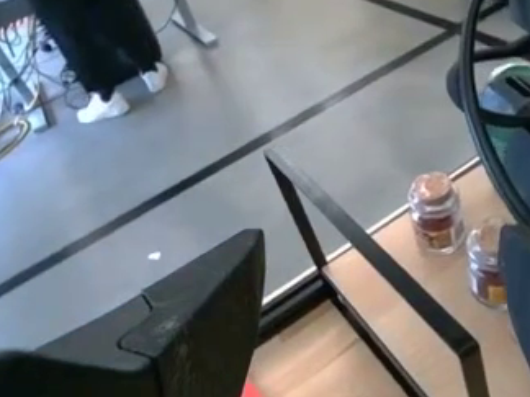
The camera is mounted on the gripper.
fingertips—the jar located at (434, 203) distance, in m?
~0.298 metres
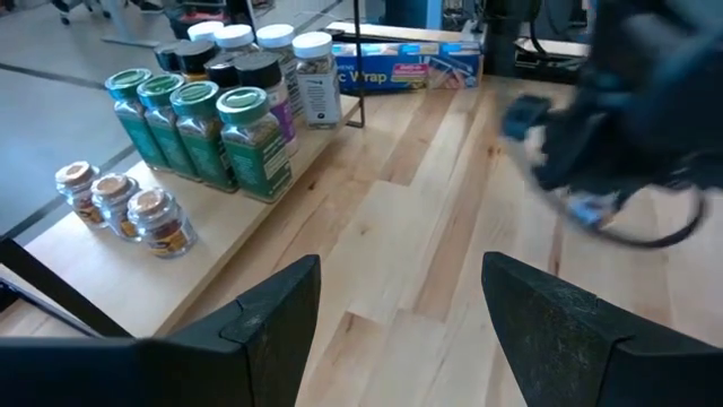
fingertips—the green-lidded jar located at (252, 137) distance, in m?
~0.253 metres
